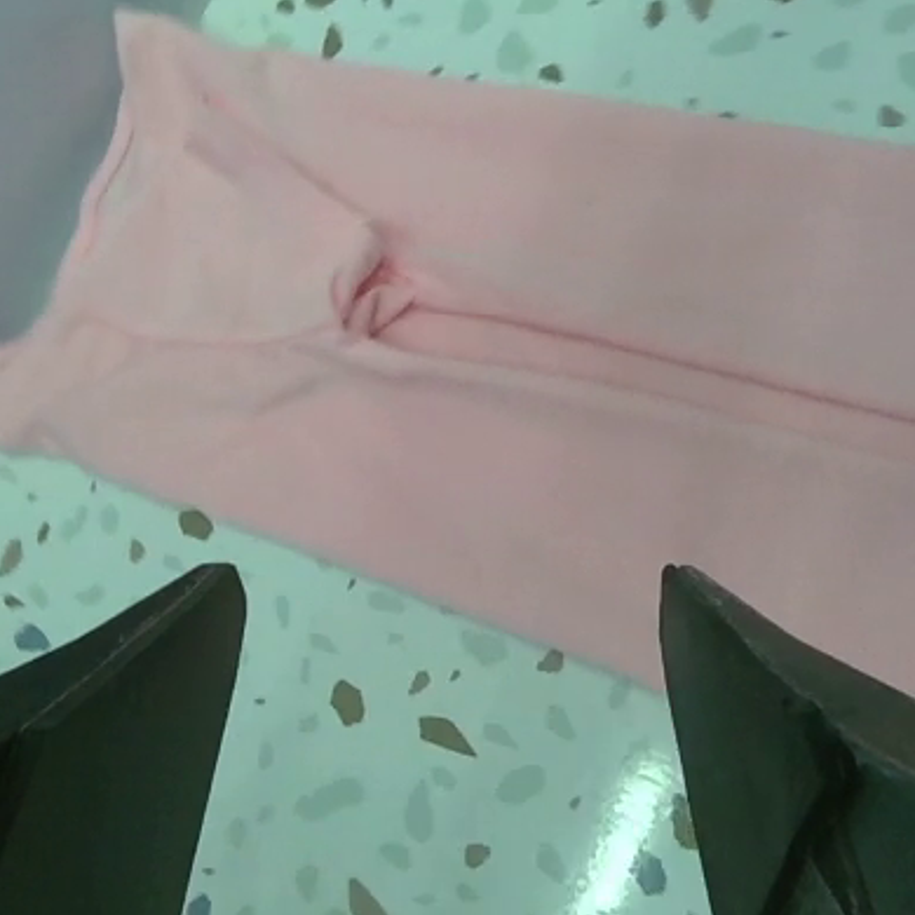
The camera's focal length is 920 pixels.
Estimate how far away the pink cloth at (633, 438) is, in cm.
38.2
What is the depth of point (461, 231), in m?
0.409
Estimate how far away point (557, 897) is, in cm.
33.5
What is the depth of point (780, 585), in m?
0.335
